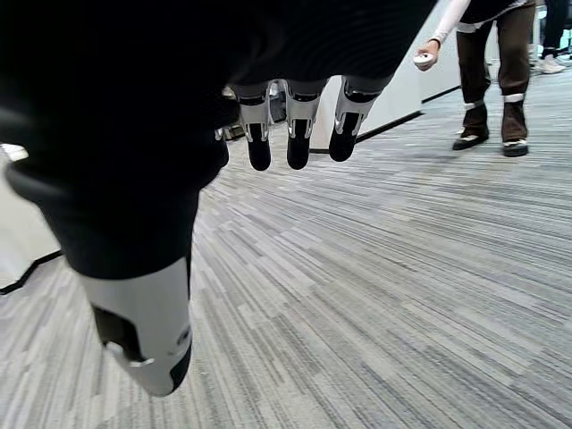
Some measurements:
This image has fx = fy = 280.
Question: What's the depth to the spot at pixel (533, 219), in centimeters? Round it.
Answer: about 87 centimeters

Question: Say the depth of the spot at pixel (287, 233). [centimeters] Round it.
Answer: about 122 centimeters

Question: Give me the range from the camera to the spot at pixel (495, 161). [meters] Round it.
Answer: about 1.31 meters

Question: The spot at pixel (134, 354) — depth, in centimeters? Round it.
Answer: about 7 centimeters

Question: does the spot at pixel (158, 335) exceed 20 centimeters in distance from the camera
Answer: no

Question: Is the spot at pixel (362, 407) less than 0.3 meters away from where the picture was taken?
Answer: no

